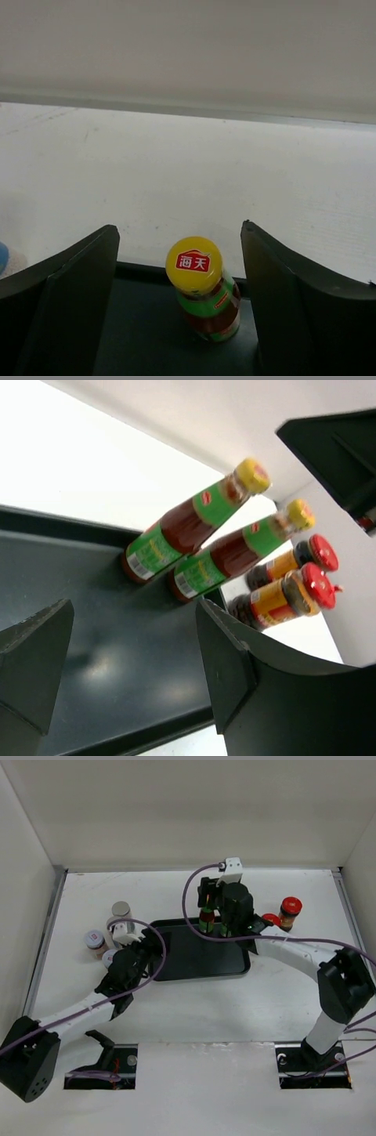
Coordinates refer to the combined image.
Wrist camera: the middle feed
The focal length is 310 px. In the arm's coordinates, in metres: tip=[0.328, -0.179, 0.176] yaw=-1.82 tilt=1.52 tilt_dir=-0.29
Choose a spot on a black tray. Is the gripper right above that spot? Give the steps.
Black tray: pixel (16, 584)
Spot straight below the gripper: (22, 682)
Error right in the picture ≈ -0.026 m
Error up in the picture ≈ 0.087 m
Picture right, in the arm's axes = (cos(yaw), sin(yaw)) = (cos(-1.82), sin(-1.82)) = (-0.247, -0.969)
Picture up, in the arm's axes = (-sin(yaw), cos(yaw)) = (0.969, -0.247)
Move = error right * picture right + error up * picture up = -0.026 * (-0.247, -0.969) + 0.087 * (0.969, -0.247) = (0.091, 0.004) m
Target = tip + move = (0.328, -0.179) + (0.091, 0.004) = (0.419, -0.175) m
Distance to move = sqrt(0.091^2 + 0.004^2) = 0.091 m
Lined up (within 0.02 m)? 0.091 >= 0.02, so no
